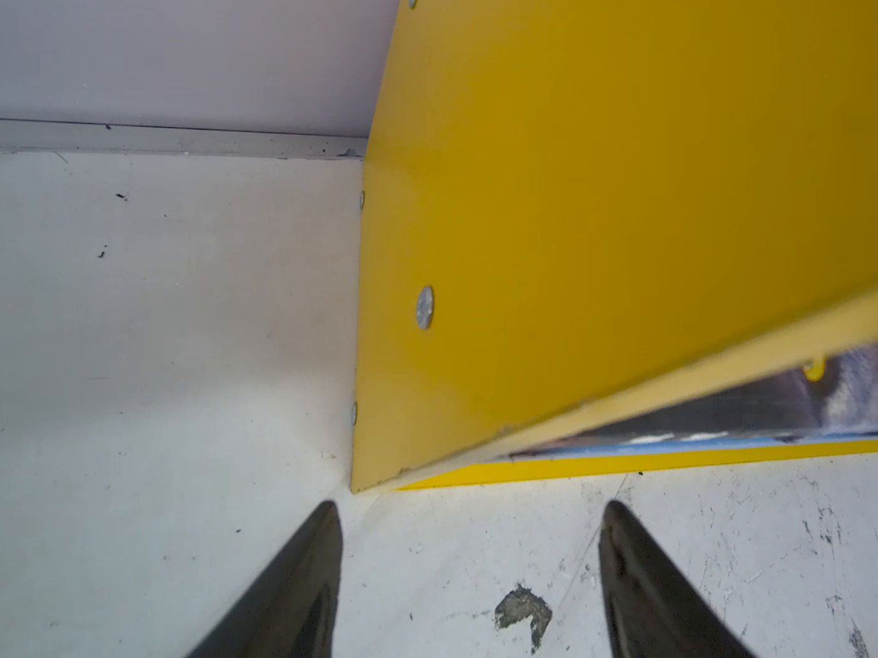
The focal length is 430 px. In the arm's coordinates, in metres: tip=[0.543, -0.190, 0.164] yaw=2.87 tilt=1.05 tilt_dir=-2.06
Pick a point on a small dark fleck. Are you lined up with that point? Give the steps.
Small dark fleck: at (524, 609)
Spot straight below the gripper: (371, 549)
Gap right in the picture ~ 0.082 m
Gap up in the picture ~ -0.026 m
Picture right, in the arm's axes = (cos(yaw), sin(yaw)) = (cos(2.87), sin(2.87)) = (-0.963, 0.268)
Picture up, in the arm's axes = (-sin(yaw), cos(yaw)) = (-0.268, -0.963)
Move = gap right * picture right + gap up * picture up = 0.082 * (-0.963, 0.268) + (-0.026) * (-0.268, -0.963) = (-0.072, 0.047) m
Target = tip + move = (0.543, -0.190) + (-0.072, 0.047) = (0.471, -0.143) m
Length of the move = sqrt((-0.072)**2 + 0.047**2) = 0.086 m
Lined up (within 0.02 m)? 0.086 >= 0.02, so no
